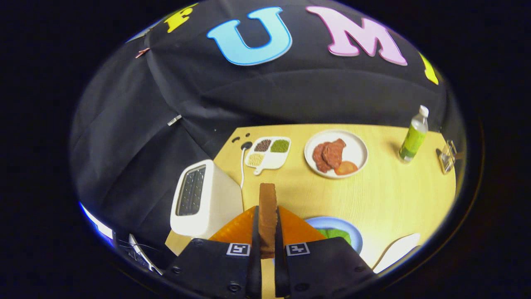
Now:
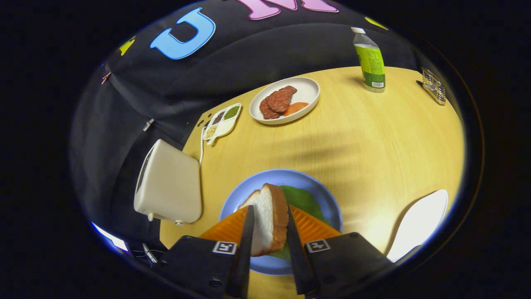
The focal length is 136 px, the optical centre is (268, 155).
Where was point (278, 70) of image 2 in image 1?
[327, 111]
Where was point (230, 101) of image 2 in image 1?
[274, 129]
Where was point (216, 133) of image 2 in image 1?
[263, 164]
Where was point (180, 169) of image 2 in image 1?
[228, 199]
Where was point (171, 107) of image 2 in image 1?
[205, 110]
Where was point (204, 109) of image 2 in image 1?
[239, 124]
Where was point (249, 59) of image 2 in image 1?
[310, 94]
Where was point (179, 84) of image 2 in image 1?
[224, 90]
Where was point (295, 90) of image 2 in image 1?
[345, 145]
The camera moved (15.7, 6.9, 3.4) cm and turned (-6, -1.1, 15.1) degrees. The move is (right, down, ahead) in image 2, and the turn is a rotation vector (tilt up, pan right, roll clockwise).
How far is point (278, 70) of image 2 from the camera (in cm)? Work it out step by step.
In image 1: (327, 111)
Lens distortion: too large to triangulate
Depth by eye: about 42.3 cm
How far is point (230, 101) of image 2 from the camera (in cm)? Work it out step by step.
In image 1: (274, 129)
Lens distortion: too large to triangulate
Depth by eye: about 52.9 cm
